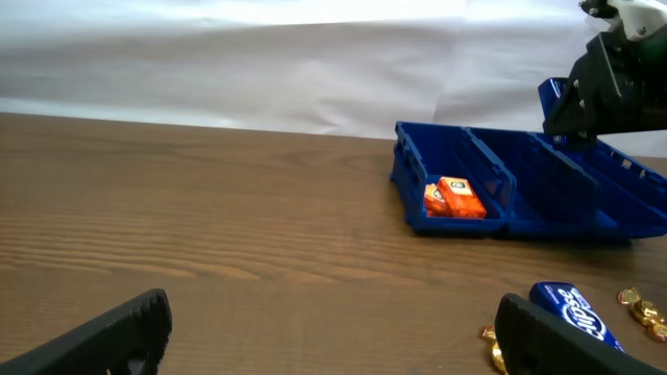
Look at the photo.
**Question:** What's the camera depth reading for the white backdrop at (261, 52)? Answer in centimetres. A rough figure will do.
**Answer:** 53 centimeters

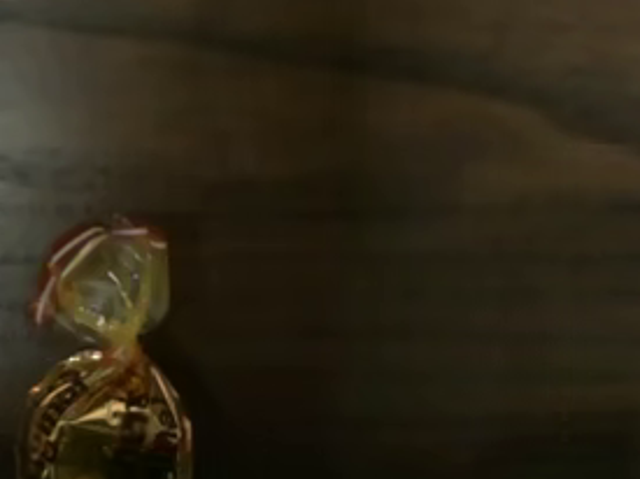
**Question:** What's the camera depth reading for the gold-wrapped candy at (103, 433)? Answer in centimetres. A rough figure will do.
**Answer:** 9 centimeters

